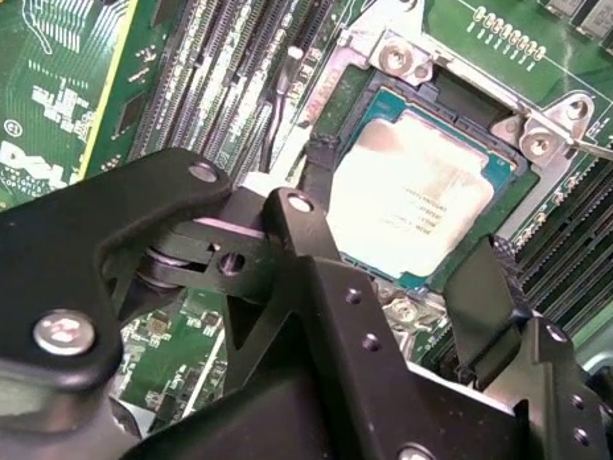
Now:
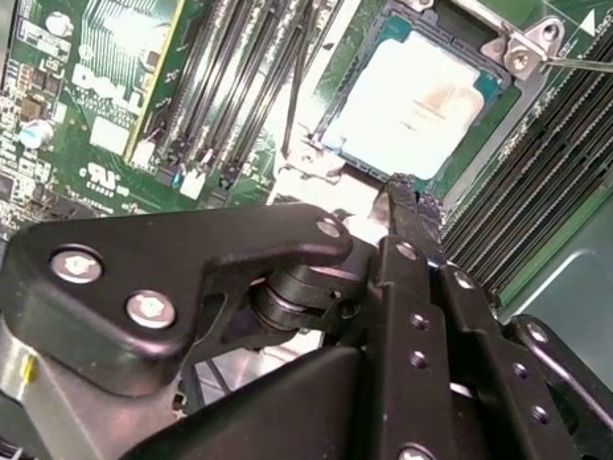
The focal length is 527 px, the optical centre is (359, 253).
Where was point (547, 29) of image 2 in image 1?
[573, 106]
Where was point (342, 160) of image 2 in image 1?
hidden
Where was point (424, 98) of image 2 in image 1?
[421, 187]
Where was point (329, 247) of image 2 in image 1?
moved
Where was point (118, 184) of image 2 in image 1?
hidden
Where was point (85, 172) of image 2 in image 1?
hidden
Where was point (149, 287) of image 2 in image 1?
on the gripper
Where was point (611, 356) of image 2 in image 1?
out of view
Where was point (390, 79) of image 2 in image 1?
[379, 166]
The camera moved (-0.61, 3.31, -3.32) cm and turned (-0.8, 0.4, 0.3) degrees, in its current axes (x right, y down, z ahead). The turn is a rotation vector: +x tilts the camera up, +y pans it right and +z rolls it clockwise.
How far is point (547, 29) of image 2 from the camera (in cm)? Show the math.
In image 1: (573, 106)
Lens distortion: small
With the camera's turn undone = (573, 106) rotated by (0.8, -0.4, -0.3) degrees = (569, 97)
Disparity in y = 97 - 29 = 68 px
Pixels from centre = 97 - 253 = -156 px
Depth = (focal length × move down - pixels from centre × move ahead) / disparity = (527 × 3.31 - (-156) × (-3.32)) / 68 = (1744.37 - 517.92) / 68 = 1226.45 / 68 = 18.0 cm
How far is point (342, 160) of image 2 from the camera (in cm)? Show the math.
In image 1: hidden, so can't triangulate
Depth ≈ 20.1 cm
